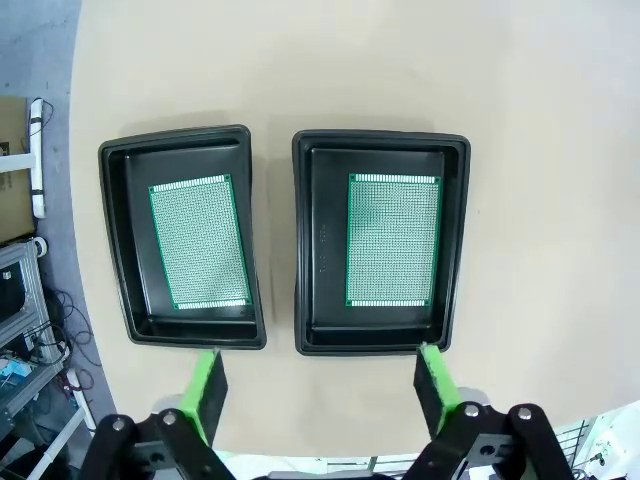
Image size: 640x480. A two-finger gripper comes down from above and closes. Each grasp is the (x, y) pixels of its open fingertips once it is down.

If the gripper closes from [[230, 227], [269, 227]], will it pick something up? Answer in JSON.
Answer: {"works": true}

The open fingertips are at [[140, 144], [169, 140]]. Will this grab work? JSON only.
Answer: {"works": false, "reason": "too_narrow"}

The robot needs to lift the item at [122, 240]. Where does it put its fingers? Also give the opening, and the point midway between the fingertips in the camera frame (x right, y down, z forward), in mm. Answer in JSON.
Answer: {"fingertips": [[230, 242], [272, 241]], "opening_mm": 36, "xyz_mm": [-58, -3, 301]}

